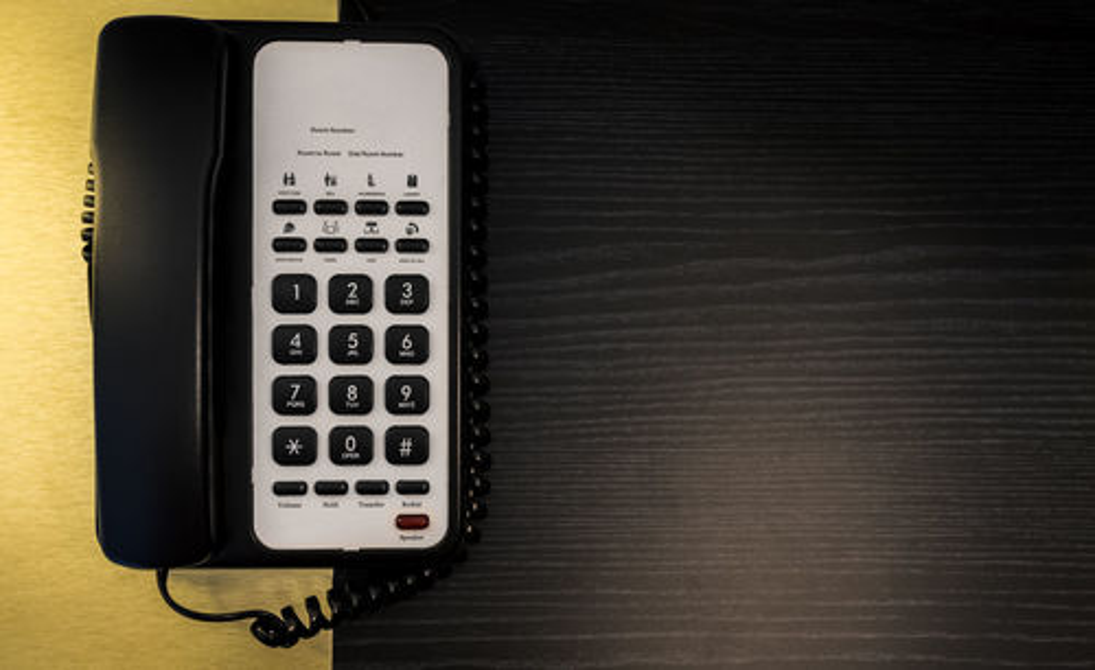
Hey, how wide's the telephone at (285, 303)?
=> 15.5cm wide.
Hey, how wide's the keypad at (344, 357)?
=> 6.1cm wide.
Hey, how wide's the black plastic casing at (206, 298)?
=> 14.1cm wide.
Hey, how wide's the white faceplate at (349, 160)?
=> 7.8cm wide.
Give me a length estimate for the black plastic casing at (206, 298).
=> Roughly 20.9cm at its longest.
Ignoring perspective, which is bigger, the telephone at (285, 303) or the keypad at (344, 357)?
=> The telephone is bigger in reality.
